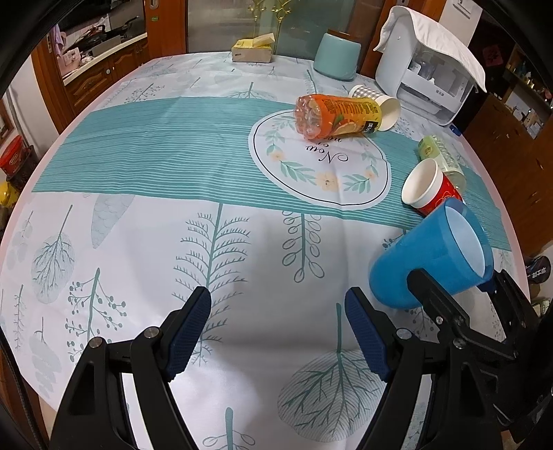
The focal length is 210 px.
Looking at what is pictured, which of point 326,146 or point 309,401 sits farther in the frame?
point 326,146

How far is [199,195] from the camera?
0.658ft

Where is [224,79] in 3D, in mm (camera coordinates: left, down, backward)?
(104, -318, -342)

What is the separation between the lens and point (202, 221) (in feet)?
0.61

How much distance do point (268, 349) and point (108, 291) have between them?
0.485 ft

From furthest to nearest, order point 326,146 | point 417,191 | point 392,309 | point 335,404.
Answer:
point 326,146
point 417,191
point 392,309
point 335,404

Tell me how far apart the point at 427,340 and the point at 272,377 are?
161mm

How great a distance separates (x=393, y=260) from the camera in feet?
0.48

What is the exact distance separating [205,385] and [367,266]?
0.574 ft

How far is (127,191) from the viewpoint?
0.19m

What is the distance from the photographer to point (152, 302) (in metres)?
0.15

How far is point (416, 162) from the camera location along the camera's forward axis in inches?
11.45

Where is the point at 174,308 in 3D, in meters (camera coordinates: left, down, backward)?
(0.080, 0.058, -0.148)

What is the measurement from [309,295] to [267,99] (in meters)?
0.32

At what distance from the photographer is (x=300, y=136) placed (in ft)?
0.87

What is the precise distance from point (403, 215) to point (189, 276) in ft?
0.80

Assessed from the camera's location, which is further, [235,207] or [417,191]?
[417,191]

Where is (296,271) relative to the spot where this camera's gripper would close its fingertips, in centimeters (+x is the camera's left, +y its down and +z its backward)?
(-1.8, -0.4, -4.7)

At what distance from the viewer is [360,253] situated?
19.4 cm

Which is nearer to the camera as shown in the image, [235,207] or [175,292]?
[175,292]

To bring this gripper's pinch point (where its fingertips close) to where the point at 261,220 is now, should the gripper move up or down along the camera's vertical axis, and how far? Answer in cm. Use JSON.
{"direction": "up", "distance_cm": 4.8}

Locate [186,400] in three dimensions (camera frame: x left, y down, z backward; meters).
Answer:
(0.068, 0.126, -0.115)

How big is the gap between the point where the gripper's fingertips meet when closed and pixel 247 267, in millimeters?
49

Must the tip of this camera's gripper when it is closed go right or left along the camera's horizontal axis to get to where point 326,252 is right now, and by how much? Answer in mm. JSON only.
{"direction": "right", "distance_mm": 47}

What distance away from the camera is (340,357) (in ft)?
0.48

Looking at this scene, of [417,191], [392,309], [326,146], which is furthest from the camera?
[326,146]
